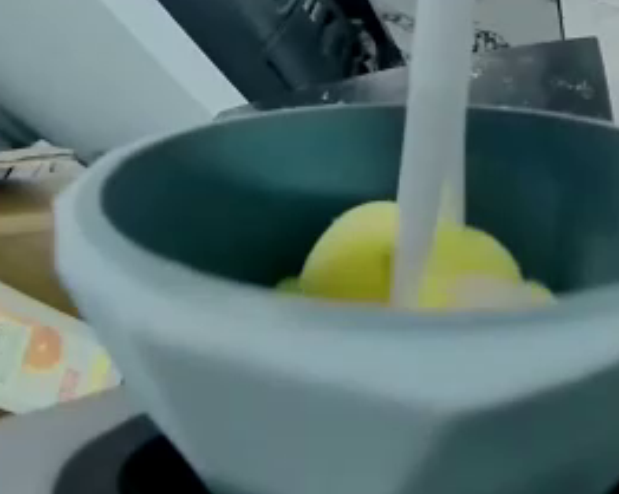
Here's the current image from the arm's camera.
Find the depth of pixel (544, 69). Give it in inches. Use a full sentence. Pixel (544, 69) is at a depth of 8.6 inches.
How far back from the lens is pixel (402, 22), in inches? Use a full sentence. The camera sees pixel (402, 22) at a depth of 32.6 inches.
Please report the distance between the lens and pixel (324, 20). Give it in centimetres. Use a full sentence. Looking through the camera, pixel (324, 20) is about 104.1 centimetres away.
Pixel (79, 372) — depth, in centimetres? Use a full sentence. Seen from the camera, pixel (79, 372) lies at a depth of 31.6 centimetres.
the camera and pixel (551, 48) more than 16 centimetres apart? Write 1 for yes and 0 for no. 1
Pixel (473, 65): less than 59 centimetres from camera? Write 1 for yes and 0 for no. 1
